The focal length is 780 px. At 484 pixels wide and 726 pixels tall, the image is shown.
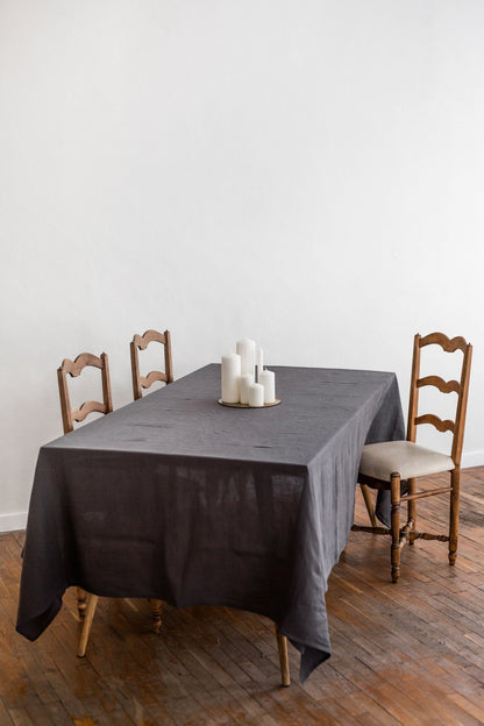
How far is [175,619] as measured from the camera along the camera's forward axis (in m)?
2.96

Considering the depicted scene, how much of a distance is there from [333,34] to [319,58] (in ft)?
0.51

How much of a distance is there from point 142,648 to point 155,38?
2.86 metres

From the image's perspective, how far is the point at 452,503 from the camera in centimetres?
339

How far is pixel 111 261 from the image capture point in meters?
3.96

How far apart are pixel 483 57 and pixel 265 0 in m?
1.41

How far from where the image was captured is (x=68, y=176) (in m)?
3.82

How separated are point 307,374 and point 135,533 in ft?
4.94

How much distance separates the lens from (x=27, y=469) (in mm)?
3906

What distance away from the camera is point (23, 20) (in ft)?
11.9

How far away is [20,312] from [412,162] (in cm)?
241

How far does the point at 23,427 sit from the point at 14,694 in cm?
163

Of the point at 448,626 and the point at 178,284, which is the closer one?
the point at 448,626

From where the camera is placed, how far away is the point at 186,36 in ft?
13.0

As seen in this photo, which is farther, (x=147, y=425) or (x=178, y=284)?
(x=178, y=284)

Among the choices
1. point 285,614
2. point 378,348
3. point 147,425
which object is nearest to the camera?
point 285,614

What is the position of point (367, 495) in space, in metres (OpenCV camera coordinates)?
(0.60, 0.63, 3.75)

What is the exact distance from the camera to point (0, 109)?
3646mm

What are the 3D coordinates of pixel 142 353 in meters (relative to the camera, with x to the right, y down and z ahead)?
(-0.52, -0.05, 4.09)

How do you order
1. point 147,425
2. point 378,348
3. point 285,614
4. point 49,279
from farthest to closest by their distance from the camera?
point 378,348 → point 49,279 → point 147,425 → point 285,614

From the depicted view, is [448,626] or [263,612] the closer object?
[263,612]

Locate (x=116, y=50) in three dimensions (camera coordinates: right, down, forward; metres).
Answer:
(-0.61, -1.53, 3.83)

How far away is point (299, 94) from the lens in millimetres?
4262
